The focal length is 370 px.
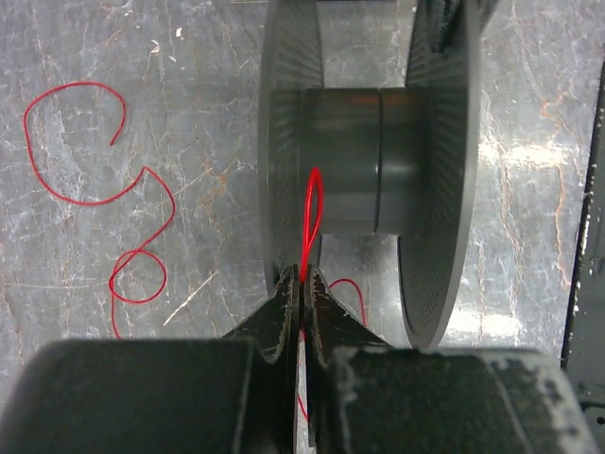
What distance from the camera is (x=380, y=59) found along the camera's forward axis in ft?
1.006

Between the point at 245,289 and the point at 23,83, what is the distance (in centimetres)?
27.7

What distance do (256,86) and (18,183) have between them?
236 millimetres

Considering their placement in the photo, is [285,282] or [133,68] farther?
[133,68]

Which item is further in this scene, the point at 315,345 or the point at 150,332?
the point at 150,332

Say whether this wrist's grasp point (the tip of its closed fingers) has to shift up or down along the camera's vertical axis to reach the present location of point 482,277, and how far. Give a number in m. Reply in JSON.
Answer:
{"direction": "down", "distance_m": 0.021}

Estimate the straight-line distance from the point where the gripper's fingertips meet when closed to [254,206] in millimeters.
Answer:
177

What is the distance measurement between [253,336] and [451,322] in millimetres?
265

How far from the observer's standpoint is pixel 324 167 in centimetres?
17.4

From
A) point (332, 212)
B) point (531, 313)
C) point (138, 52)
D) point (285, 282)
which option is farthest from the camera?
point (138, 52)

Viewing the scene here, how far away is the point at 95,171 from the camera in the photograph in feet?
1.080

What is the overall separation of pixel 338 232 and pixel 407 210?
0.038 metres

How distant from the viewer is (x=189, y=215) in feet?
1.057

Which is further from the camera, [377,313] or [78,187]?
[78,187]

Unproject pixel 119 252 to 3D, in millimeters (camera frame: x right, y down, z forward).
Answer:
(-168, 21, 328)

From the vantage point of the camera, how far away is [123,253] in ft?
1.075

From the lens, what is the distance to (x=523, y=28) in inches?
11.67

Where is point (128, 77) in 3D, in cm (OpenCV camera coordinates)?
(-16.0, -13.4, 32.6)

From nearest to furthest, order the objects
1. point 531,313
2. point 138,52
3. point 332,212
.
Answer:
point 332,212, point 531,313, point 138,52

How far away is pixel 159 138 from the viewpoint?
1.062ft

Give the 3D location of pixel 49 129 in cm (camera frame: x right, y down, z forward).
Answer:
(-23.5, -9.0, 33.3)

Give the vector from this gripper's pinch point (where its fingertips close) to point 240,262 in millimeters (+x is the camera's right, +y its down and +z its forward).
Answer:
(-56, 10, 169)

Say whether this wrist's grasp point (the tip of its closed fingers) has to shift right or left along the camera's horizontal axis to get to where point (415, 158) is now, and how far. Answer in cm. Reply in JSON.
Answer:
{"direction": "right", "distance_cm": 5.1}

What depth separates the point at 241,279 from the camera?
12.55 inches

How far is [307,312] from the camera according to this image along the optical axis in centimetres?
10.1

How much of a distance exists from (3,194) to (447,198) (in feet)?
1.277

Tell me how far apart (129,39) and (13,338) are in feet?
0.957
